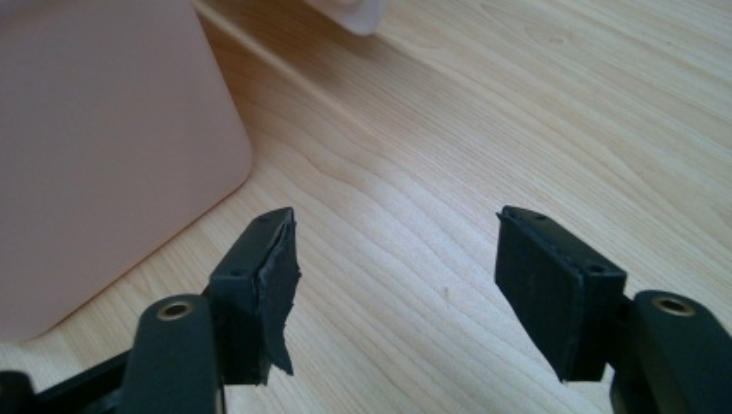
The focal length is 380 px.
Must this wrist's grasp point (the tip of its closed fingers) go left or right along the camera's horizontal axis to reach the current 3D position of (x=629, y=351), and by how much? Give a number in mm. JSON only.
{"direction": "right", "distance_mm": 37}

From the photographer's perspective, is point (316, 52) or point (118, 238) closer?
point (118, 238)

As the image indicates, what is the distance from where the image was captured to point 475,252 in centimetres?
18.7

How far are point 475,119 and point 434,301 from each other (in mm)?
116

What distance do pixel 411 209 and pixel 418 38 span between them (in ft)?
0.45

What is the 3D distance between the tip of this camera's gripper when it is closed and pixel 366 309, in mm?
75

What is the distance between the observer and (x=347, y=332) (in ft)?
0.56

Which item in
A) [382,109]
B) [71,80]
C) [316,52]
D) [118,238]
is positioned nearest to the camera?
[71,80]

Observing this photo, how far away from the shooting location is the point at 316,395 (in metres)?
0.16

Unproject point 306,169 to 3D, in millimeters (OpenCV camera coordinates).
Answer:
(-33, -21, 213)

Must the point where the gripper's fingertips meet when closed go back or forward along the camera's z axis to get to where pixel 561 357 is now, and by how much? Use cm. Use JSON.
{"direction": "back", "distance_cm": 3.8}

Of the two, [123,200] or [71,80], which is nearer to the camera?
[71,80]

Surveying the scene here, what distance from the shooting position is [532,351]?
16.5 cm

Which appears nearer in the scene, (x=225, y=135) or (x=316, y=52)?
(x=225, y=135)

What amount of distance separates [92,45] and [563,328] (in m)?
0.14

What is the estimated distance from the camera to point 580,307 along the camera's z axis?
0.07 metres

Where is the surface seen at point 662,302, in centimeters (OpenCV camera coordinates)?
(5.2, 1.7, 6.5)

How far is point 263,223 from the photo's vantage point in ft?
0.30

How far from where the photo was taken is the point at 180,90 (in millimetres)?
143

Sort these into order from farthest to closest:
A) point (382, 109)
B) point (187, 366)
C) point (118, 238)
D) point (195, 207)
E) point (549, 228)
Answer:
point (382, 109) > point (195, 207) > point (118, 238) > point (549, 228) > point (187, 366)

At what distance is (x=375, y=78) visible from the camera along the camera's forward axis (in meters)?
0.25

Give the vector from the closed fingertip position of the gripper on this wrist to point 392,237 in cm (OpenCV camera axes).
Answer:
(0.5, 0.9, 8.0)

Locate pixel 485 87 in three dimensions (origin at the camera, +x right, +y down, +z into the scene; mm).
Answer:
(78, -77, 242)

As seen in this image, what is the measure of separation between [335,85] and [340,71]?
1.3 centimetres

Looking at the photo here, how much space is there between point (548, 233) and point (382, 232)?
0.12 meters

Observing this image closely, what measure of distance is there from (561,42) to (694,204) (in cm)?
13.6

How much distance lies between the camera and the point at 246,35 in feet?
0.89
